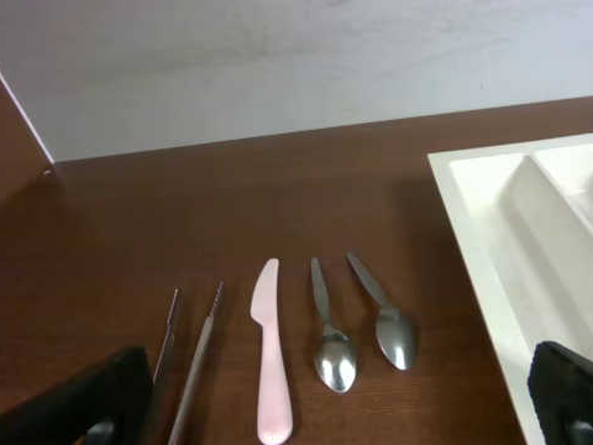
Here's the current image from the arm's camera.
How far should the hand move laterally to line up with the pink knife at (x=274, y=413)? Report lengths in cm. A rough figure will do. 4 cm to the left.
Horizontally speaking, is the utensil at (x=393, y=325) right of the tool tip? Yes.
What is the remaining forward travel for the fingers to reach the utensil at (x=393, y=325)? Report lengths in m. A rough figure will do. 0.15 m.
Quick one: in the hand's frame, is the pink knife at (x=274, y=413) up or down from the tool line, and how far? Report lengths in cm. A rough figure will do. 14 cm down.
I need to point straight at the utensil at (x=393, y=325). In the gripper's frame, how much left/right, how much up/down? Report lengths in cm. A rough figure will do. 4 cm to the right / 12 cm down.
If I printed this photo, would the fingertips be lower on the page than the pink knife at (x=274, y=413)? No.
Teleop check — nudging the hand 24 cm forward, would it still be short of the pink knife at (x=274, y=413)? No.
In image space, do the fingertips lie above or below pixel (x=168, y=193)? Below.
